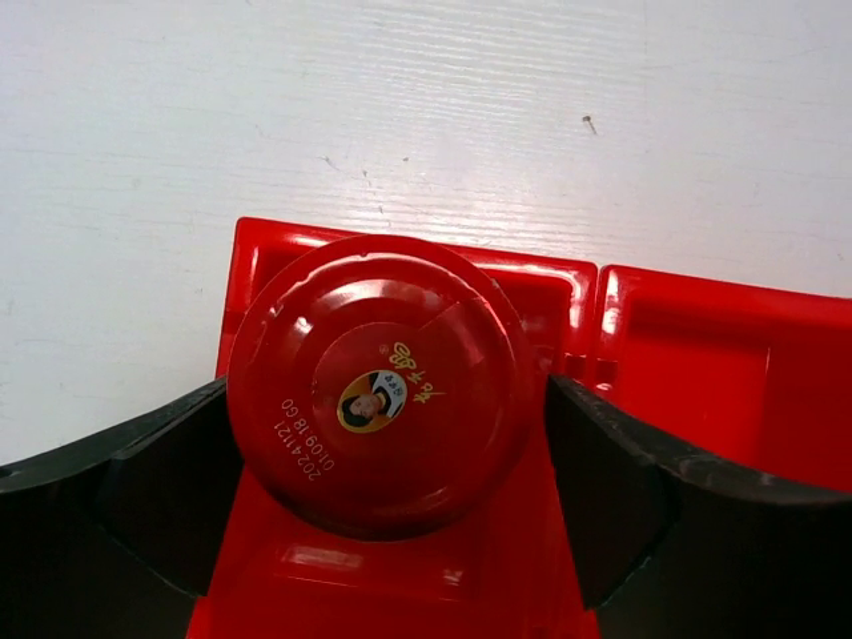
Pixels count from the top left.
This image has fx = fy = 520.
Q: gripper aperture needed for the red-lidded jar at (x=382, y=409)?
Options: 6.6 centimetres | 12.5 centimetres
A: 6.6 centimetres
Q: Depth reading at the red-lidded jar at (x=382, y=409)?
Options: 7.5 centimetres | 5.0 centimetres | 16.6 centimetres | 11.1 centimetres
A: 11.1 centimetres
